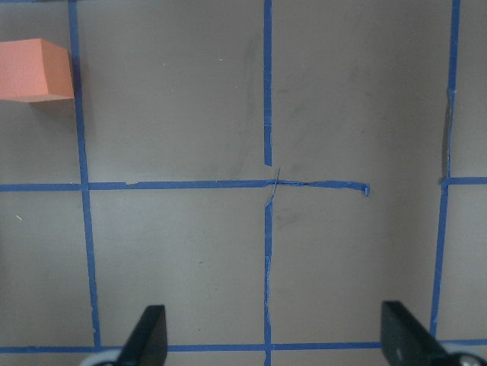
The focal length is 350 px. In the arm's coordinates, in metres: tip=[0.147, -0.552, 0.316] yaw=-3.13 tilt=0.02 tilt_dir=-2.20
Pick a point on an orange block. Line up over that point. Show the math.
Orange block: at (34, 65)
Where the gripper would land: (252, 207)
Gap right in the image ≈ -0.239 m
Gap up in the image ≈ 0.174 m
Image right, in the arm's axes = (cos(yaw), sin(yaw)) = (cos(-3.13), sin(-3.13)) = (-1.000, -0.012)
Image up, in the arm's axes = (-sin(yaw), cos(yaw)) = (0.012, -1.000)
Move = gap right · image right + gap up · image up = -0.239 · (-1.000, -0.012) + 0.174 · (0.012, -1.000) = (0.241, -0.171) m
Target = tip + move = (0.147, -0.552) + (0.241, -0.171) = (0.388, -0.723) m
Distance to move = √(0.241² + (-0.171)²) = 0.296 m
Lined up already (within 0.02 m)? 0.296 ≥ 0.02, so no
